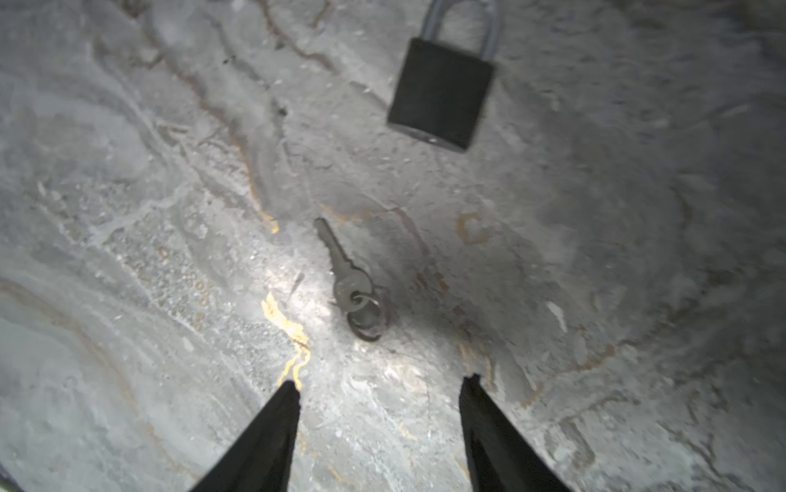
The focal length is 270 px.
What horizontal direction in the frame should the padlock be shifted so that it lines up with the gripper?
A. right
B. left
B
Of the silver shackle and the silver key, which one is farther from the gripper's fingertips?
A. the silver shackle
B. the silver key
A
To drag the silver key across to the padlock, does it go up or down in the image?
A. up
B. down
A
